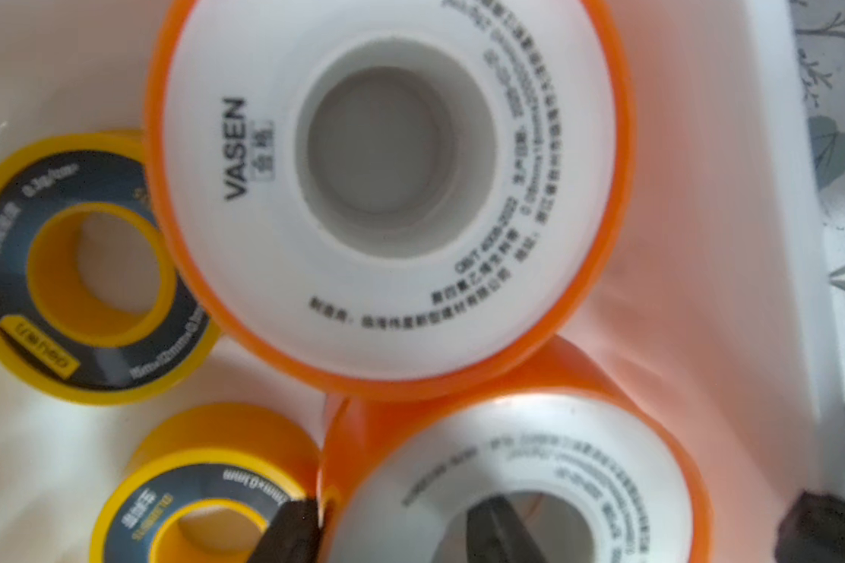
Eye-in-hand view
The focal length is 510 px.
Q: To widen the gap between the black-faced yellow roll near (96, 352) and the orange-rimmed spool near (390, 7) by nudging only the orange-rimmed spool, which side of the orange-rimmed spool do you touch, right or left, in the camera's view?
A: left
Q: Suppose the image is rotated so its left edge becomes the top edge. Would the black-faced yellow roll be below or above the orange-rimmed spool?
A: above
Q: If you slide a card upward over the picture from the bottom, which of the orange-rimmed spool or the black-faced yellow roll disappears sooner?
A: the black-faced yellow roll
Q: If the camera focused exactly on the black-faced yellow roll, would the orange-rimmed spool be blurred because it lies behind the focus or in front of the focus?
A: in front of the focus
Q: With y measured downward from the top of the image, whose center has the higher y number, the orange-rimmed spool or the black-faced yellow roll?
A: the black-faced yellow roll
